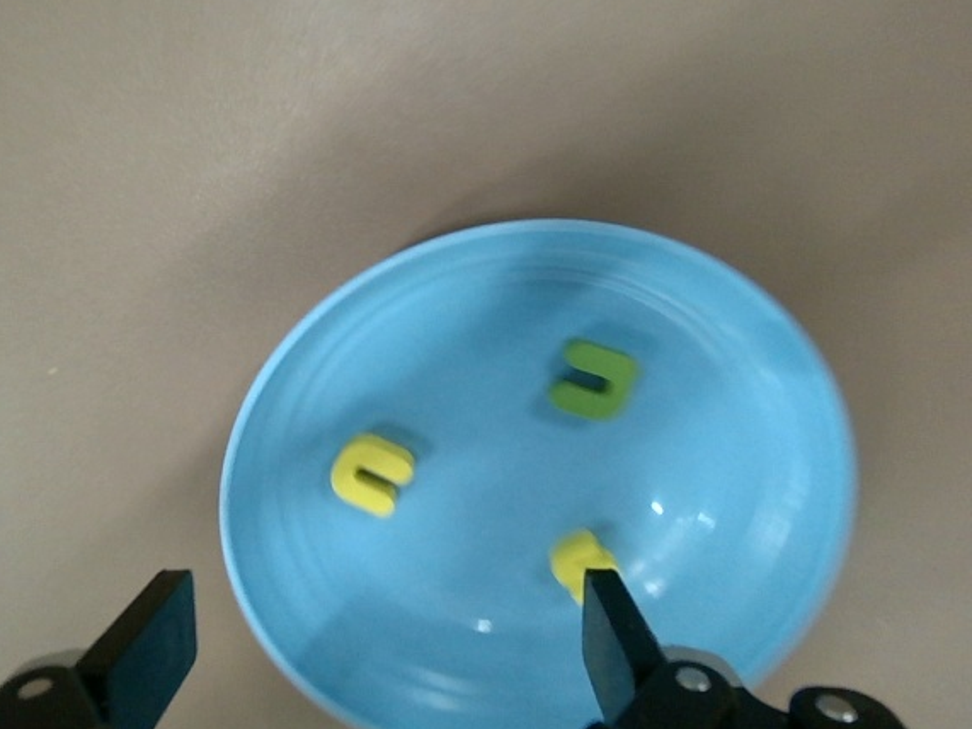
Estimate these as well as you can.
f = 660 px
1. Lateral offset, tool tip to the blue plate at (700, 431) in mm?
right 98
